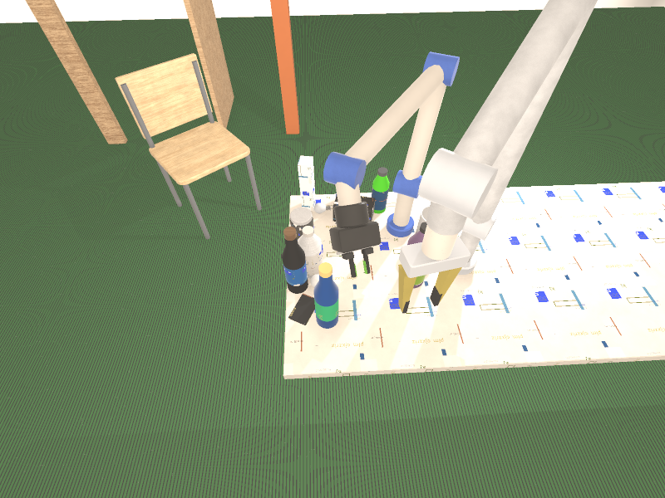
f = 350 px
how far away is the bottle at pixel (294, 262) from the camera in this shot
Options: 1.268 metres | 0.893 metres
0.893 metres

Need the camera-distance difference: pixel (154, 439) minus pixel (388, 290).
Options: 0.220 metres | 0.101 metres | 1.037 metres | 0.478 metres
0.478 metres

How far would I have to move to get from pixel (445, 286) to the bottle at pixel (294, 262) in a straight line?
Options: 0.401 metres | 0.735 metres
0.401 metres

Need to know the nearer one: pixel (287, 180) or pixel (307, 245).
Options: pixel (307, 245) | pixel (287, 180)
pixel (307, 245)

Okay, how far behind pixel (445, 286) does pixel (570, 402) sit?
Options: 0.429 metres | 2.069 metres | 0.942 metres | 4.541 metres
0.942 metres

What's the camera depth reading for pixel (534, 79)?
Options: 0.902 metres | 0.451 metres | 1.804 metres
0.451 metres

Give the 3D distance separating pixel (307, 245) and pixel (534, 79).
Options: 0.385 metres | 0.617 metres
0.617 metres

